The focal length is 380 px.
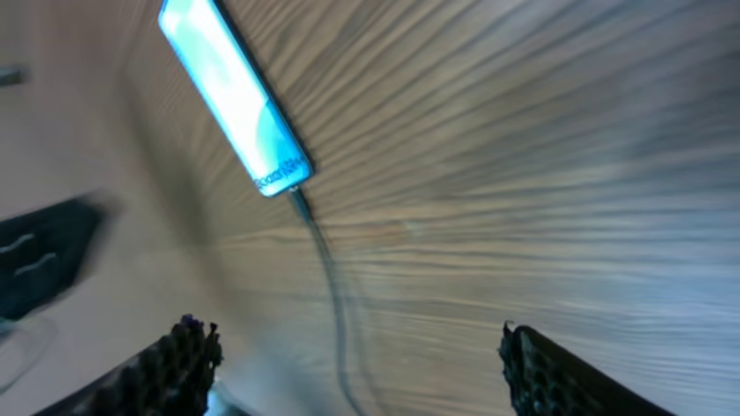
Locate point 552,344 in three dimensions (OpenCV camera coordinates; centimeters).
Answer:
(4.0, 3.0, 8.0)

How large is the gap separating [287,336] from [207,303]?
22.8cm

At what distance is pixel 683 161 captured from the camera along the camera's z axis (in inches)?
5.02

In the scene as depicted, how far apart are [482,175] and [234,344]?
1.938ft

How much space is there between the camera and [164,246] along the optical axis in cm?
61.8

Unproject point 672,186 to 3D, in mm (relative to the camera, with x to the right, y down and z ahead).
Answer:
(109, -7, 133)

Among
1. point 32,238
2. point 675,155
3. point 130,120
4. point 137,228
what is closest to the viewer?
point 675,155

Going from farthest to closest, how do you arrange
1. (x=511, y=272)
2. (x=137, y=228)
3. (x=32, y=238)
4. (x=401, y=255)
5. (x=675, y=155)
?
(x=137, y=228) → (x=32, y=238) → (x=401, y=255) → (x=511, y=272) → (x=675, y=155)

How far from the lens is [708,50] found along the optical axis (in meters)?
0.111

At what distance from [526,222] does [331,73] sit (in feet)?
0.424

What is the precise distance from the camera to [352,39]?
18.9cm

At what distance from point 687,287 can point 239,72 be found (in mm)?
259

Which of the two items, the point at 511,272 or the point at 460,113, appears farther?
the point at 511,272

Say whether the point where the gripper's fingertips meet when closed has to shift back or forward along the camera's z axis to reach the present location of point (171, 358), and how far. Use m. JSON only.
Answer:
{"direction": "back", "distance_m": 0.022}

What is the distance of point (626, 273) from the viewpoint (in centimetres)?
15.8

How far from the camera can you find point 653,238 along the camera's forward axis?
0.475ft

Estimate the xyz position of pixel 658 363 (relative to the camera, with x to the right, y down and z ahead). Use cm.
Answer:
(13.2, 7.1, 16.8)

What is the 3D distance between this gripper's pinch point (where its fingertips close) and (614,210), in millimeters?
118

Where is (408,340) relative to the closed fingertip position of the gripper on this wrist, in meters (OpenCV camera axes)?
(0.033, 0.068, 0.193)

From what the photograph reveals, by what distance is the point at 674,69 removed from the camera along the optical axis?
118 mm

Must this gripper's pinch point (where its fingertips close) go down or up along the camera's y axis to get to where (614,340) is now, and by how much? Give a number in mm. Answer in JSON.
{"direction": "down", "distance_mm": 29}

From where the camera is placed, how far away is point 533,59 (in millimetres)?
142

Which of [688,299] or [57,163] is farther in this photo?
[57,163]

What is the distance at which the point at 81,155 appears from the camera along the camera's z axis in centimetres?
68.8

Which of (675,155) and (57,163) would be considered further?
(57,163)

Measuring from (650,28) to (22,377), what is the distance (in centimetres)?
113.8

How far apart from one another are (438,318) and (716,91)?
186 mm
